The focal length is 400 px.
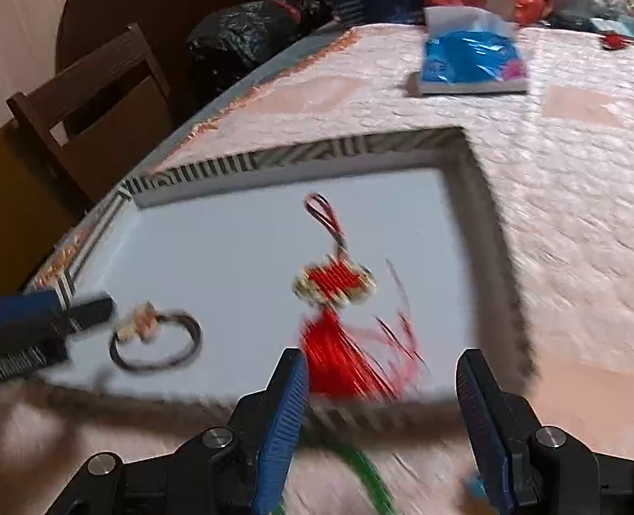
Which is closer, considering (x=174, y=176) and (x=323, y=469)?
(x=323, y=469)

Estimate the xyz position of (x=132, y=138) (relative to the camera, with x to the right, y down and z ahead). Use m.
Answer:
(-0.423, -0.264, 0.817)

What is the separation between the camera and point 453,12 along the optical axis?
39.5 centimetres

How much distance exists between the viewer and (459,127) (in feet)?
0.972

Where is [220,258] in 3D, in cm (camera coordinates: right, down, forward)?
(-7.4, 0.1, 30.4)

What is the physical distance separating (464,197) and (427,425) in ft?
0.569

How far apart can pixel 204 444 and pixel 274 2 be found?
3.615 feet

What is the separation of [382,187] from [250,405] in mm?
251

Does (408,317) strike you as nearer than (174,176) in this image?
Yes

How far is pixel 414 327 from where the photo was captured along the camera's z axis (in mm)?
219

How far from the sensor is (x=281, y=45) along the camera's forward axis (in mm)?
881

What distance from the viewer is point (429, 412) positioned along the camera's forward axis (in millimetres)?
164

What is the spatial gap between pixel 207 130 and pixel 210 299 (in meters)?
0.313

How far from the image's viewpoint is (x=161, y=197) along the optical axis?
38.3 centimetres

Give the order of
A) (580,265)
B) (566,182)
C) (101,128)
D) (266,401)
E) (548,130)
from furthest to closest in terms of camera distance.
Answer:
(101,128), (548,130), (566,182), (580,265), (266,401)

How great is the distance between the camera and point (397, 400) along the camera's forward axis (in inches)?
6.13

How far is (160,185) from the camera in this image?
376 mm

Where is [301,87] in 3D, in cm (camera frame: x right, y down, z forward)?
(-2.7, -24.0, 53.7)

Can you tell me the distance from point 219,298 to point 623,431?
0.848 feet

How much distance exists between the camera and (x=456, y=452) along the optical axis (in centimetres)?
16.4

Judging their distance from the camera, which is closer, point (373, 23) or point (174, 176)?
point (174, 176)

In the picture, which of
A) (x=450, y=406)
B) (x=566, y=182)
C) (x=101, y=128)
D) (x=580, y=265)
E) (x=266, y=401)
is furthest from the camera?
(x=101, y=128)

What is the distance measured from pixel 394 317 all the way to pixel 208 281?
14.0cm
